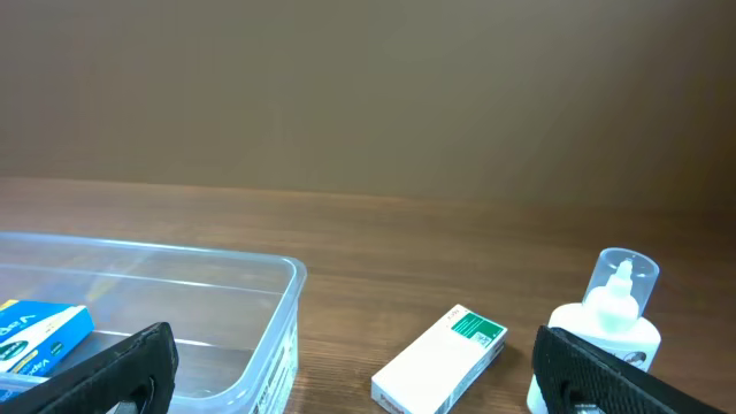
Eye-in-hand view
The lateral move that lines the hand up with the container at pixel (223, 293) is 11.6 cm to the left.
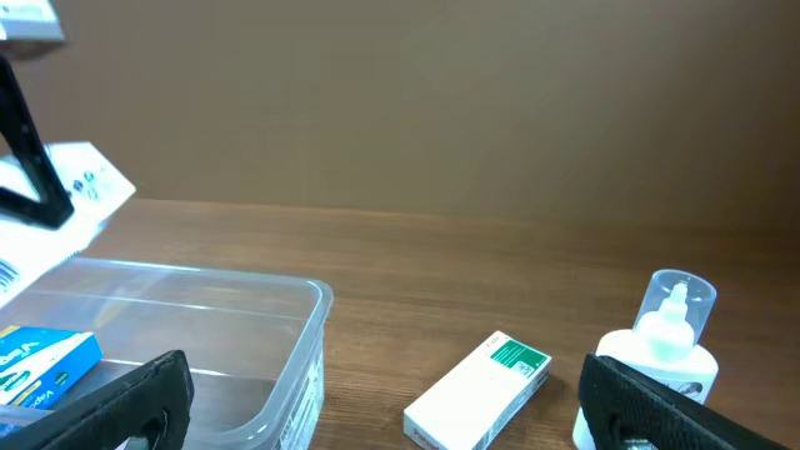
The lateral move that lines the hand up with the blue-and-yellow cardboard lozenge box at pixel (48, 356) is 26.2 cm to the left.
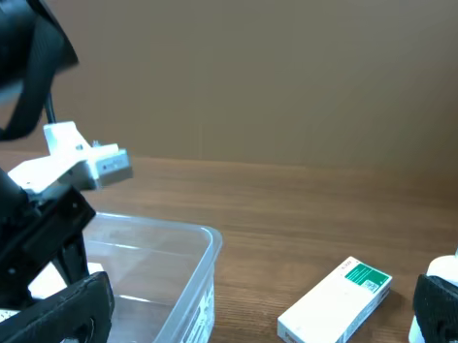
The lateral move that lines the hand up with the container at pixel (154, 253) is 11.5 cm to the left.
